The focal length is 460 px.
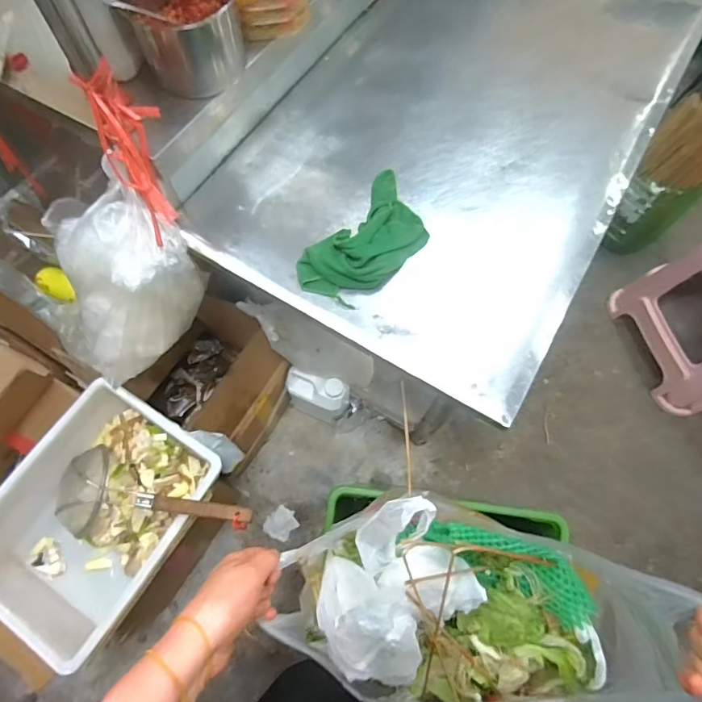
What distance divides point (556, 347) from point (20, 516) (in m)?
1.418

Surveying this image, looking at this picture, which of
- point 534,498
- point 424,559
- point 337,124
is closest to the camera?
point 424,559

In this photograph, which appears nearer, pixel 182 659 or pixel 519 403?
pixel 182 659

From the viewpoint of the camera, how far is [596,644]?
1.831 ft

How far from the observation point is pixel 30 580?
904mm

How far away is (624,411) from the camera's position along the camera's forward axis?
52.72 inches

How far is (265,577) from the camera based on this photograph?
0.379 metres

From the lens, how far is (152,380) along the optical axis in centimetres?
119.7

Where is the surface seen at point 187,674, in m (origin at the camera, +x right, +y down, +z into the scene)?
(-0.111, 0.221, 0.313)

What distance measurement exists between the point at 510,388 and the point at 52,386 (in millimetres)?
996

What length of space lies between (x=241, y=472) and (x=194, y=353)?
37.1cm

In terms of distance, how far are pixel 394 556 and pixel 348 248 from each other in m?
0.418

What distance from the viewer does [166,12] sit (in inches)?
25.10

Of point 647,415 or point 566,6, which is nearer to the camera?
point 566,6

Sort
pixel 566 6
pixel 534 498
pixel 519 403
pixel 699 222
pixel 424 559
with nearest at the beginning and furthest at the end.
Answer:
1. pixel 424 559
2. pixel 519 403
3. pixel 566 6
4. pixel 534 498
5. pixel 699 222

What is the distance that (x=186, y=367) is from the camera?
1.294 m

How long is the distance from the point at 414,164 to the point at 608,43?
0.527 m

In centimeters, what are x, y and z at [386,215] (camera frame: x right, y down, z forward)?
(5.4, -20.6, 70.0)

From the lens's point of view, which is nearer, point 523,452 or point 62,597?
point 62,597

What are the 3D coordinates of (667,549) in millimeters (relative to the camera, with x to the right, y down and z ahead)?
(833, 523, 1206)

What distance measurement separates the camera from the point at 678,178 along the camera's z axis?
51.54 inches

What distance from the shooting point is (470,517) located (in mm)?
568

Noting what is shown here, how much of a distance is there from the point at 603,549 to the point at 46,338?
61.02 inches
